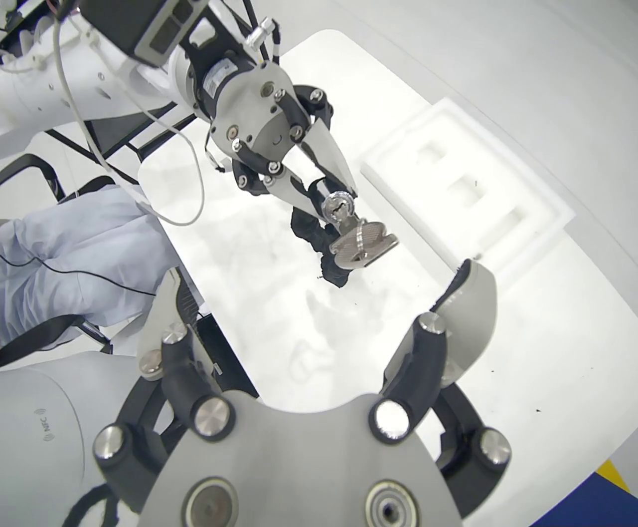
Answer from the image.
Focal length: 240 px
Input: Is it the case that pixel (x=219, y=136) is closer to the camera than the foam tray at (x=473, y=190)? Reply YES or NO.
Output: YES
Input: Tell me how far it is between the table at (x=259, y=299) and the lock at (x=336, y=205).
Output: 34.1 cm
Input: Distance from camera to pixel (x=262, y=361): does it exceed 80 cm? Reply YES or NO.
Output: NO
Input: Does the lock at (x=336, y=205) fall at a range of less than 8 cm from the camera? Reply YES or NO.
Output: NO
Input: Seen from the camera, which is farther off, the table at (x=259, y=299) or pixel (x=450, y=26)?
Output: pixel (x=450, y=26)
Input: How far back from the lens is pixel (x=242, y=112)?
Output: 17.3 cm
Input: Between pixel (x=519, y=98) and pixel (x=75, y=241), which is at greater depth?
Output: pixel (x=519, y=98)
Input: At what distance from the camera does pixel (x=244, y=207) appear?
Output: 49.2 cm
